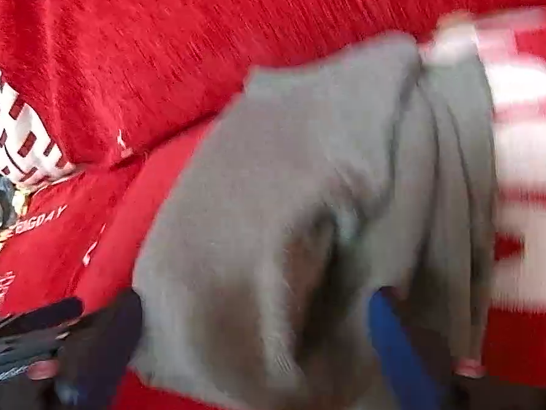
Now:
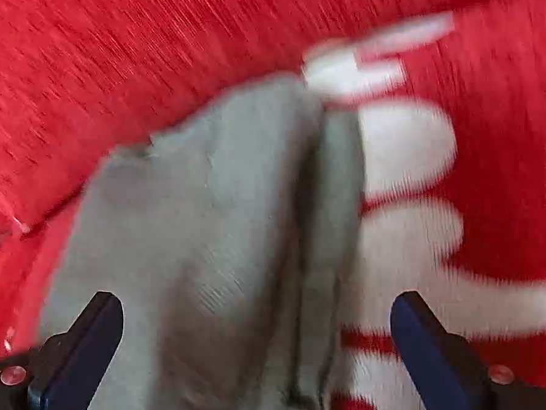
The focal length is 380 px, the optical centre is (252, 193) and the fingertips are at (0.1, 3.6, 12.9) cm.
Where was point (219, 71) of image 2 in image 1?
[379, 17]
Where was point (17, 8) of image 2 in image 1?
out of view
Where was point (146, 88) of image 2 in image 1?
[317, 18]
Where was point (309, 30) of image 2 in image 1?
[452, 2]
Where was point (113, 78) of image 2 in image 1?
[291, 4]
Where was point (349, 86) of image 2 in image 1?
[475, 49]
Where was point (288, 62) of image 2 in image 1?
[427, 24]
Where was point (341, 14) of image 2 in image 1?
out of view
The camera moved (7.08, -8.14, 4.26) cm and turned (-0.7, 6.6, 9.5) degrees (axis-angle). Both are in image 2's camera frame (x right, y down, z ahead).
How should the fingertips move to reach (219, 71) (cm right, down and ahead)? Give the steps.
Same point in image 1: (379, 17)
Lens distortion: too large to triangulate
Depth by eye: about 24.9 cm
Right of the camera: about -2.3 cm
Down from the camera: about -8.3 cm
From the fingertips = (right, down, depth) - fingertips = (-2.3, -8.3, 24.9) - (0.1, 3.6, 12.9) = (-2.4, -11.9, 12.0) cm
Between the fingers? no
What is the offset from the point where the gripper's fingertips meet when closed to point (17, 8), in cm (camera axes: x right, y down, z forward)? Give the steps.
Same point in image 1: out of view, so can't triangulate
Depth by eye: about 21.2 cm
Right of the camera: about -17.0 cm
Down from the camera: about -13.4 cm
From the fingertips = (right, down, depth) - fingertips = (-17.0, -13.4, 21.2) - (0.1, 3.6, 12.9) = (-17.1, -17.0, 8.3) cm
Between the fingers? no
